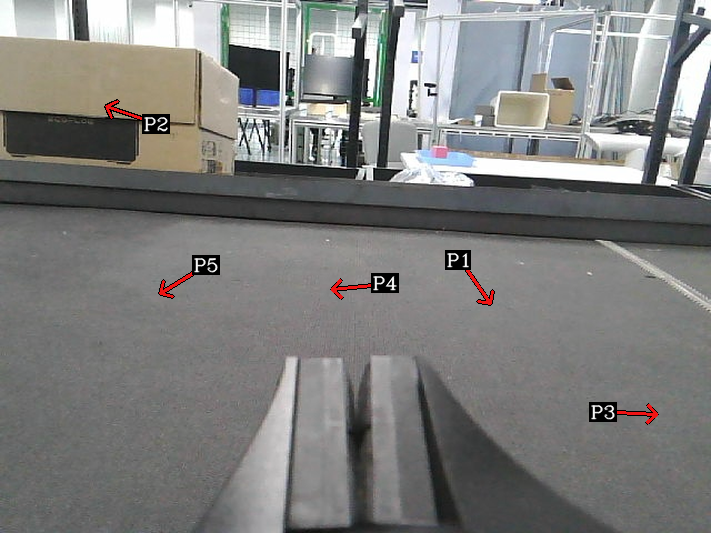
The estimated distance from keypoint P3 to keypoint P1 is 23.8cm.
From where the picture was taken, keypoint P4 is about 67.6cm away.
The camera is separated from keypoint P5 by 63.1cm.
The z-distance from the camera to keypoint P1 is 66.1cm.
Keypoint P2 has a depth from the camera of 96.7cm.
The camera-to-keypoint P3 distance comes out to 44.7cm.
